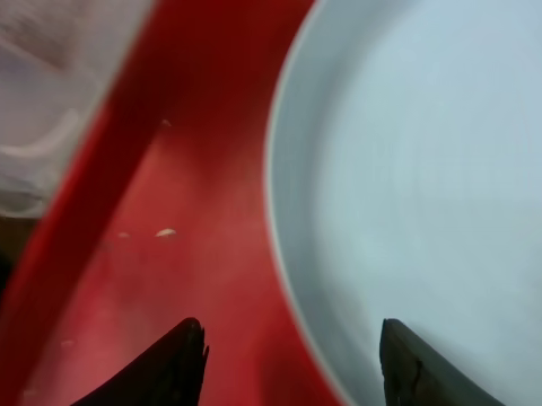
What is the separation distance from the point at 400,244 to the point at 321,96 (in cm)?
5.5

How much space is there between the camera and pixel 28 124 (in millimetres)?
159

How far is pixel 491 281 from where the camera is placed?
0.10 m

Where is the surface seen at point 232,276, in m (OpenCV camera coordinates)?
(-0.013, 0.025, 0.124)

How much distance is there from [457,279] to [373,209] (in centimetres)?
3.2

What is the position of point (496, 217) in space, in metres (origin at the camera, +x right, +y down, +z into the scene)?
(0.066, 0.004, 0.103)

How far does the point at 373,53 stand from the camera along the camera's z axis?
4.80 inches

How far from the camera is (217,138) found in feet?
0.44

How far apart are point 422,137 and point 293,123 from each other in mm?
41

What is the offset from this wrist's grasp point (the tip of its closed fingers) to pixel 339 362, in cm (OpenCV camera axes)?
(1.4, 1.1, 0.7)

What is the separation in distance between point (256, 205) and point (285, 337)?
0.144 ft

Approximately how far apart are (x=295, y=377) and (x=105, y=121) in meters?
0.11

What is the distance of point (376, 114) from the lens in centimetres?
11.9

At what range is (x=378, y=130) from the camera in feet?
0.39

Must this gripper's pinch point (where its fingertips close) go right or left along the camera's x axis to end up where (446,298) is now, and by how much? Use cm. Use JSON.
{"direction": "right", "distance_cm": 4.6}

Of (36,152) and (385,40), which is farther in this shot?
(36,152)

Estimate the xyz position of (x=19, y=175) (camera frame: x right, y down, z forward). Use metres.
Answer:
(-0.100, -0.011, 0.151)

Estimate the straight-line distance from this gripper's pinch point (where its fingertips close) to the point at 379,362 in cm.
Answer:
3.0

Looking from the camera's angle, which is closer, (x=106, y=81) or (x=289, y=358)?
(x=289, y=358)

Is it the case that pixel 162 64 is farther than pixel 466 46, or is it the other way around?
pixel 162 64

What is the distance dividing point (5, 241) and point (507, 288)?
0.587ft

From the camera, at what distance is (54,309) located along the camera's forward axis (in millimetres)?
139

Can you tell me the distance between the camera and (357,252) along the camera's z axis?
0.370ft

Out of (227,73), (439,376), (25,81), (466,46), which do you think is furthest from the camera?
(25,81)

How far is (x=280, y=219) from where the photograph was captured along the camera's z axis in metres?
0.11

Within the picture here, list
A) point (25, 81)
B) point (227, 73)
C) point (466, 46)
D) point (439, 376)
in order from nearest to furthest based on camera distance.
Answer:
1. point (439, 376)
2. point (466, 46)
3. point (227, 73)
4. point (25, 81)

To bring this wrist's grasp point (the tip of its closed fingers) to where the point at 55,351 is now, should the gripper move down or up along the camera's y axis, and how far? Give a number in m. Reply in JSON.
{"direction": "down", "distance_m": 0.020}
